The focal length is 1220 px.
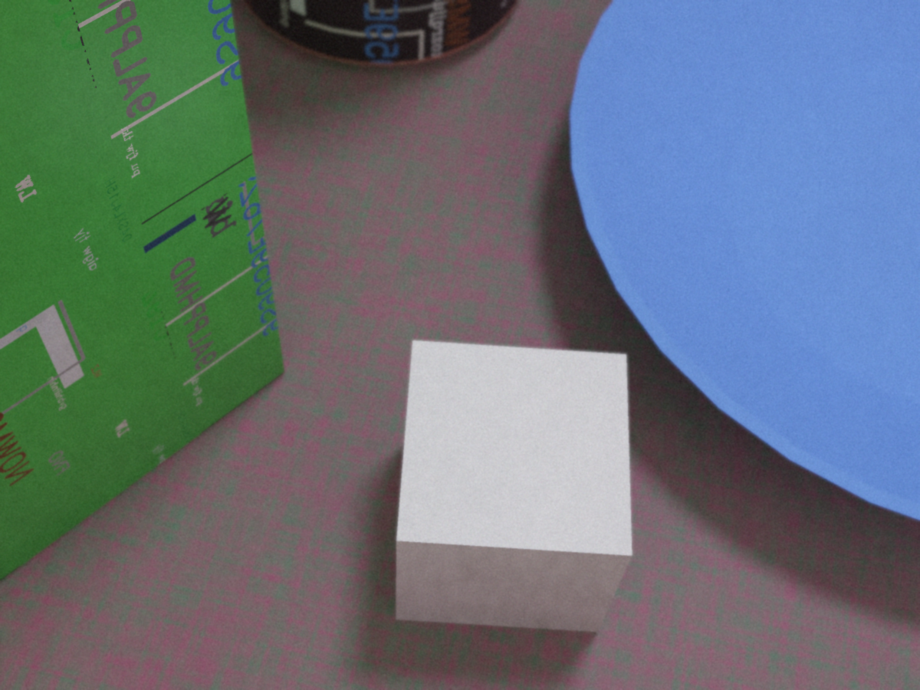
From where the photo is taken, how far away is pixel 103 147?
163 millimetres

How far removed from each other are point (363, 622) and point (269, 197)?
10.0cm

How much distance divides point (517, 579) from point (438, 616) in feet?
0.08

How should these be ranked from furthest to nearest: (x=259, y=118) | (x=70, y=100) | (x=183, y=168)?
(x=259, y=118) > (x=183, y=168) > (x=70, y=100)

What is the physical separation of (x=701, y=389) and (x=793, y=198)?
0.238 ft

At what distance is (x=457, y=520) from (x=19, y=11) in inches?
3.85

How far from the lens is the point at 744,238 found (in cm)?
26.5

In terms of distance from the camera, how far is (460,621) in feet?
0.72

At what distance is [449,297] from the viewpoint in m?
0.26

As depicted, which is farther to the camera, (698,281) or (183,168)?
(698,281)

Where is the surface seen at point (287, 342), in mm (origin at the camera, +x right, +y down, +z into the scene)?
(-35, -1, 250)

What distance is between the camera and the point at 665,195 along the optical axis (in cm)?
26.0

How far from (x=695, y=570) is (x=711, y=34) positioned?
12.8cm

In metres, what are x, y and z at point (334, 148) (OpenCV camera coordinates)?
(-0.029, -0.045, 0.278)

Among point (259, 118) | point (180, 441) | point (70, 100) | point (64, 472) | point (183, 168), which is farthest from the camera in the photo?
point (259, 118)

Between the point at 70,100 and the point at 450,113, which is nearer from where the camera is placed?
the point at 70,100

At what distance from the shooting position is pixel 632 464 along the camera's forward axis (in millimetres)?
239

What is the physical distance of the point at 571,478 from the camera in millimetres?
196

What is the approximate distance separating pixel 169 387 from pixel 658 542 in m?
0.10

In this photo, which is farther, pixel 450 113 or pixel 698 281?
pixel 450 113

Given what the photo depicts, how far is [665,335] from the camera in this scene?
0.23 m

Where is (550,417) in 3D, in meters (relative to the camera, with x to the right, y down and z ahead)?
(0.015, 0.012, 0.202)

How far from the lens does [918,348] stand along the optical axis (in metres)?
0.25
